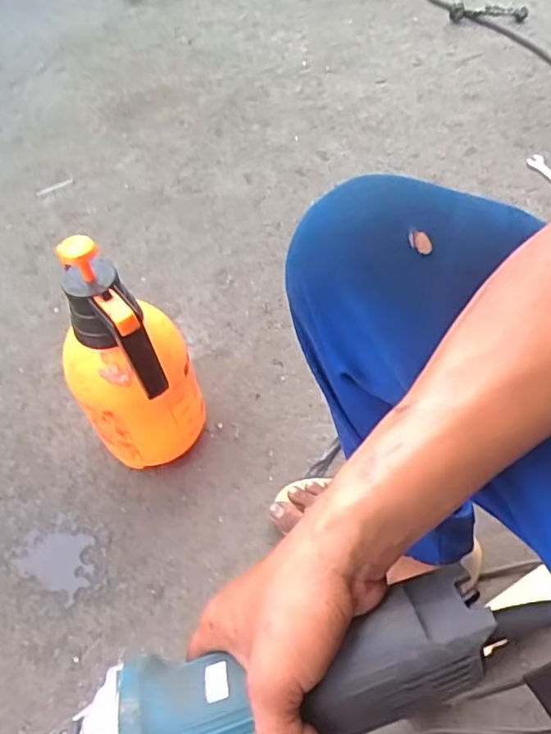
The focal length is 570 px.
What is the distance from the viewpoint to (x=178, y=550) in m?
0.678

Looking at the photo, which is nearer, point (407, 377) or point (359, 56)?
point (407, 377)

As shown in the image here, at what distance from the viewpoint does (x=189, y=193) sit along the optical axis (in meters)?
1.012

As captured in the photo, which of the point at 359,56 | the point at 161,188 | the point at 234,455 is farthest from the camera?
the point at 359,56

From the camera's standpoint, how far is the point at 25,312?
0.870 m

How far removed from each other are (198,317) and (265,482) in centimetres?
28.8

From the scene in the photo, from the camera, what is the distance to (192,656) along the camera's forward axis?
31.4 cm

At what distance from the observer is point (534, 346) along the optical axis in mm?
267

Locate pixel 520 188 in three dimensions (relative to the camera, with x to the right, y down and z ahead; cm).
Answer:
(43.4, -31.6, 101.4)

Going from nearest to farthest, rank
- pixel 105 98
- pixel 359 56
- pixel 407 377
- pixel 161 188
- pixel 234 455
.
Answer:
pixel 407 377 → pixel 234 455 → pixel 161 188 → pixel 105 98 → pixel 359 56

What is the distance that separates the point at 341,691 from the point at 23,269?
2.731 feet

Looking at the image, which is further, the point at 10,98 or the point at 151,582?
the point at 10,98

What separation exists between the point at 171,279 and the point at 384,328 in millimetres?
636

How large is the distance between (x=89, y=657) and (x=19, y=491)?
0.226 meters

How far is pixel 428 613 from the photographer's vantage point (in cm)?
28.4

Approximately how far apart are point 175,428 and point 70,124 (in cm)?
71.7

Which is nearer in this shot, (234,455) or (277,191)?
(234,455)

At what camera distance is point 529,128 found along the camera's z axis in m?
1.117

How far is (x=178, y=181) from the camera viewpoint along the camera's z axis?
40.37 inches

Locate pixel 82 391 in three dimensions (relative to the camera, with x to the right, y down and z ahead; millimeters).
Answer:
(-199, 25, 590)

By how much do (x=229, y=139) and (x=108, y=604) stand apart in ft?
2.735

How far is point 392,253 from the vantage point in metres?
0.324

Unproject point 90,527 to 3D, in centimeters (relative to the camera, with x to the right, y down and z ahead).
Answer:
(-22.3, 19.4, 68.9)
